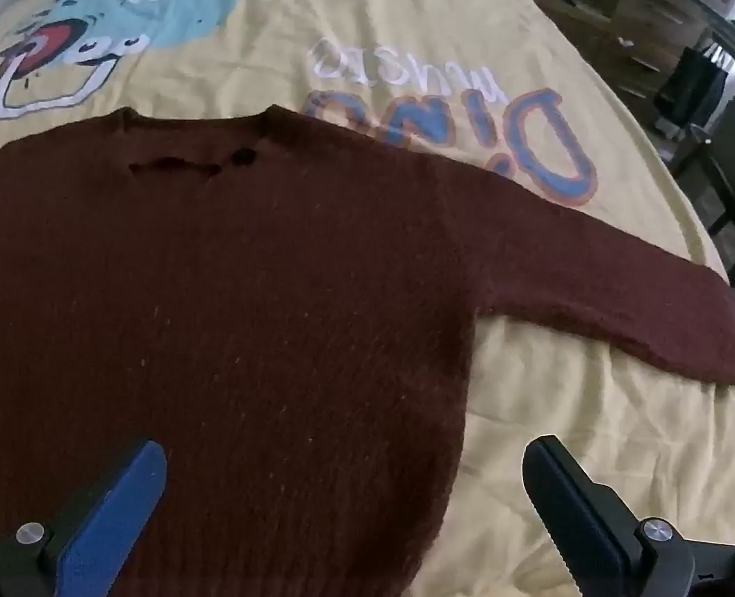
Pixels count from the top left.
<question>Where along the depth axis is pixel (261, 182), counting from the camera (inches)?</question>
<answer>~14.4 inches</answer>
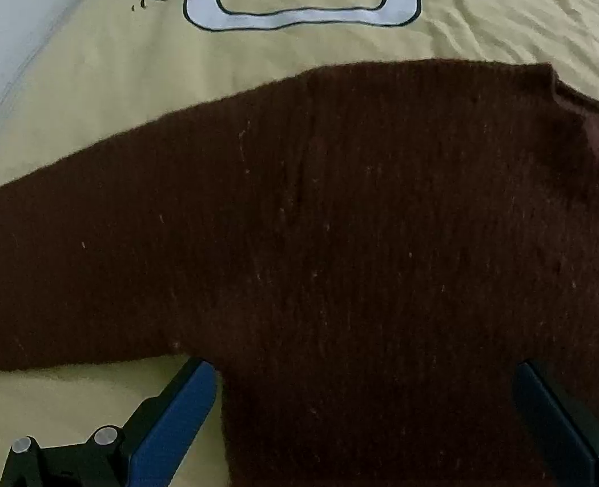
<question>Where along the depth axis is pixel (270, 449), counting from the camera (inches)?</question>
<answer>~5.5 inches</answer>
